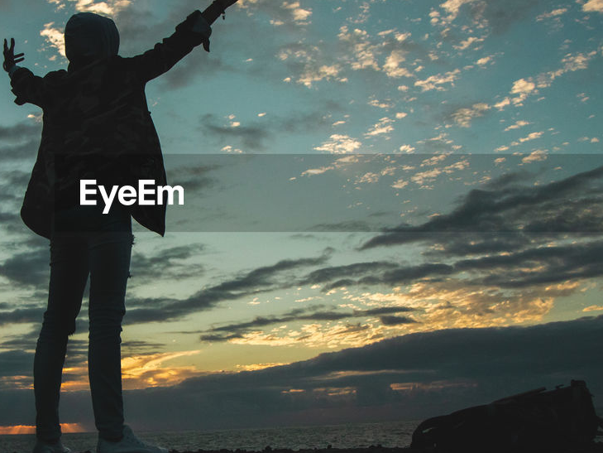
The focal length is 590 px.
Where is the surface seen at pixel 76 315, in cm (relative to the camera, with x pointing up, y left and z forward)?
(-76, 192, 482)

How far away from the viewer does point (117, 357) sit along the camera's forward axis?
4.37 m

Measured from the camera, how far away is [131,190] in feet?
15.2

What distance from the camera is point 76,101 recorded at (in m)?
4.84

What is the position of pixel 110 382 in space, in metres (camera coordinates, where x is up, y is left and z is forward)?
(-1.16, 1.43, 4.28)

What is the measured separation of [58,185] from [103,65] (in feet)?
3.73

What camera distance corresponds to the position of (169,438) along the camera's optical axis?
66.5m

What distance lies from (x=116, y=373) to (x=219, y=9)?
3104 millimetres

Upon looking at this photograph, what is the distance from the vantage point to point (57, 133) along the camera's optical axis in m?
4.81

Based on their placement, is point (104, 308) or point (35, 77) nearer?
point (104, 308)

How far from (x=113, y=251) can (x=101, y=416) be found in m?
1.22

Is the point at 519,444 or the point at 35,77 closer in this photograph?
the point at 519,444

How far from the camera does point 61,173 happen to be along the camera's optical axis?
464 cm

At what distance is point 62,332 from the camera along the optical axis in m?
4.69

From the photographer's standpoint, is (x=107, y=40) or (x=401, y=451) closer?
(x=401, y=451)

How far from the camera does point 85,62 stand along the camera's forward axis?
201 inches

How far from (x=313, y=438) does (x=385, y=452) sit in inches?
1047

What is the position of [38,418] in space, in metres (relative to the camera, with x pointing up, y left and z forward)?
(-1.53, 2.10, 4.51)

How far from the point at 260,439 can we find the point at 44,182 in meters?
27.2

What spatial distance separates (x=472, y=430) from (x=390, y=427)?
76.2 metres

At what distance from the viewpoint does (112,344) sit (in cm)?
437
